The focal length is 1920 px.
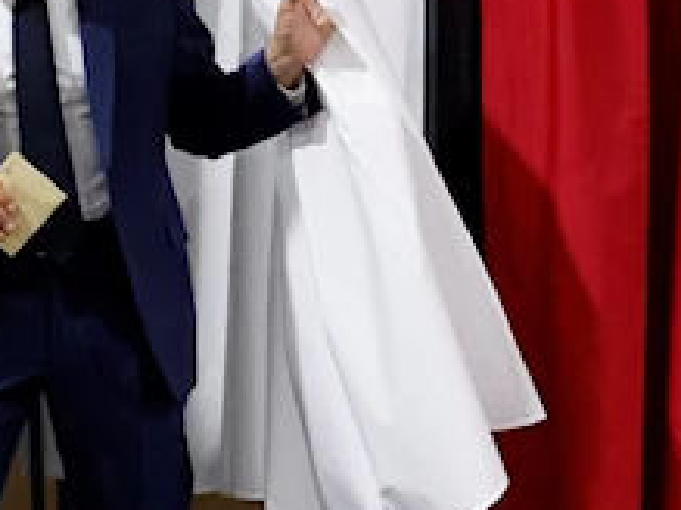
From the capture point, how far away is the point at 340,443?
2.55m

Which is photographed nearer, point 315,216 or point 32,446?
point 315,216

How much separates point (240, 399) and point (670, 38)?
818 millimetres

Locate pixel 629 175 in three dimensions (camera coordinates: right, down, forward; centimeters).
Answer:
(41, -11, 273)

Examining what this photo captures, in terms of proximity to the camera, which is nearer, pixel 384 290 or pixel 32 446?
pixel 384 290

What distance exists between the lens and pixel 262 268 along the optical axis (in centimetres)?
282

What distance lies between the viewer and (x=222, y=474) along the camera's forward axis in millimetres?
2882

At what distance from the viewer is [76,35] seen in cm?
246

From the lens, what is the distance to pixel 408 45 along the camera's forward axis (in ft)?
8.95

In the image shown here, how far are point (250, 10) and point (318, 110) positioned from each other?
0.35m

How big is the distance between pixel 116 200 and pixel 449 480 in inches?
21.7

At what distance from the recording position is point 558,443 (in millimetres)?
2793

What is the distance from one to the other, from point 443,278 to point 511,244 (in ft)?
0.82

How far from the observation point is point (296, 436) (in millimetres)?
2678

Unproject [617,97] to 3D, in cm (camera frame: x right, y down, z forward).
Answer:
(39, -22, 273)

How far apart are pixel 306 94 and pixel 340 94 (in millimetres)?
47

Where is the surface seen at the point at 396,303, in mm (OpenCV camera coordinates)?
(71, 61, 2455)

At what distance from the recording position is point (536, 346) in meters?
2.79

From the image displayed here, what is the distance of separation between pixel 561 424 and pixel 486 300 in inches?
11.5

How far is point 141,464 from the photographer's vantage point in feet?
8.11
